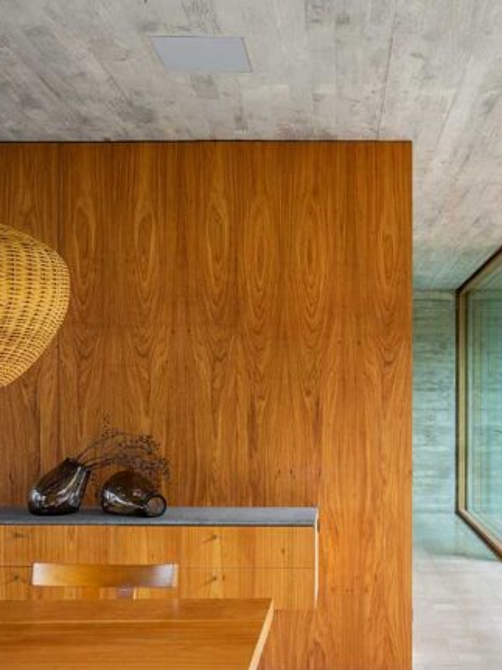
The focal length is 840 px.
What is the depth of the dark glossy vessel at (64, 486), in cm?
363.5
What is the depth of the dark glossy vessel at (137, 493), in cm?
357.6
